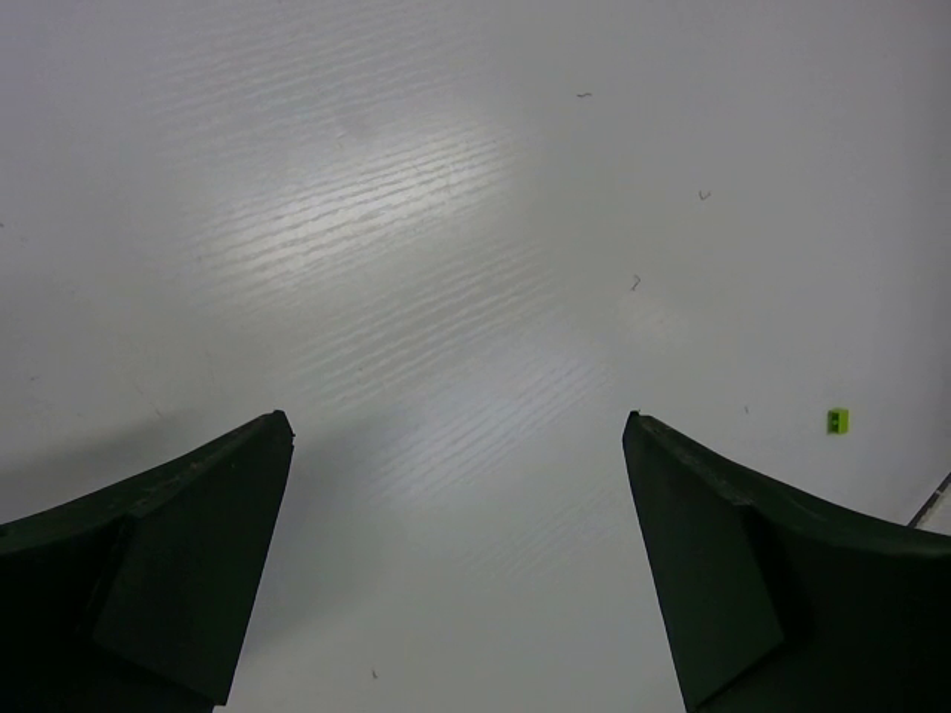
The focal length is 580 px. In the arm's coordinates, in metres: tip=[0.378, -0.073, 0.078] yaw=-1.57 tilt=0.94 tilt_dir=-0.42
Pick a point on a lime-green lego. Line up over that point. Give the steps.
Lime-green lego: at (837, 422)
Going straight down, the gripper lands at: (365, 401)
Offset right in the image ≈ 0.321 m
Offset up in the image ≈ -0.035 m
Image right, in the arm's axes = (cos(yaw), sin(yaw)) = (cos(-1.57), sin(-1.57)) = (0.001, -1.000)
Image up, in the arm's axes = (-sin(yaw), cos(yaw)) = (1.000, 0.001)
Move = offset right × image right + offset up × image up = 0.321 × (0.001, -1.000) + (-0.035) × (1.000, 0.001) = (-0.035, -0.321) m
Target = tip + move = (0.378, -0.073) + (-0.035, -0.321) = (0.343, -0.394) m
Distance to move = √((-0.035)² + (-0.321)²) = 0.323 m
Already lined up (within 0.02 m)? 0.323 ≥ 0.02, so no
